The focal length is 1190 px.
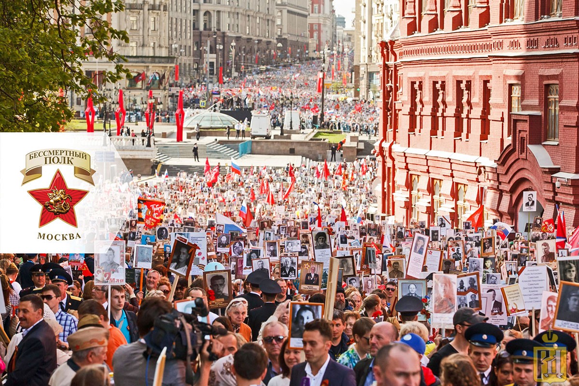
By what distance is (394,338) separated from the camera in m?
9.23

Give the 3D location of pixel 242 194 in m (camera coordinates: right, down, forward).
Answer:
(-1.92, 0.05, 48.78)

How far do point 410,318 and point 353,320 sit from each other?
0.79m

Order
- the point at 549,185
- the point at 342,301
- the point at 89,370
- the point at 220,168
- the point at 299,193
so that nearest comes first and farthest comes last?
1. the point at 89,370
2. the point at 342,301
3. the point at 549,185
4. the point at 299,193
5. the point at 220,168

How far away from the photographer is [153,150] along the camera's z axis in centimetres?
7731

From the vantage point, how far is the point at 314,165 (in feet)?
245

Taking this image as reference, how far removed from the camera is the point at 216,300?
13.9 meters

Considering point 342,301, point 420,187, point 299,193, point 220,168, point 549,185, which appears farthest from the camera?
point 220,168

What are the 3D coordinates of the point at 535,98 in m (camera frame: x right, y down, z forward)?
(6.84, -2.63, 33.16)

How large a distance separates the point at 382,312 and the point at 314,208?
3013 cm

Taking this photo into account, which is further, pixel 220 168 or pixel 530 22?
pixel 220 168

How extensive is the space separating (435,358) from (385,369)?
239 centimetres

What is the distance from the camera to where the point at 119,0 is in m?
19.5

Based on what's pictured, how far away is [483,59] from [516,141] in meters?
3.53

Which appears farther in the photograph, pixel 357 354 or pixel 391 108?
pixel 391 108

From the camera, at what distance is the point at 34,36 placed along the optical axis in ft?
68.3

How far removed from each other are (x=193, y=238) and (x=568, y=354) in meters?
9.59

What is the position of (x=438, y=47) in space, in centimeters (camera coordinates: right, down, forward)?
(493, -482, 3959)

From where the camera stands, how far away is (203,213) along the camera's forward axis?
43375mm

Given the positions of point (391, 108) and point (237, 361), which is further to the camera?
point (391, 108)

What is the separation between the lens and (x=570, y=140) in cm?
3158

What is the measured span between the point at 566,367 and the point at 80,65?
43.9 ft

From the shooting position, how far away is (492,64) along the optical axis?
117 ft
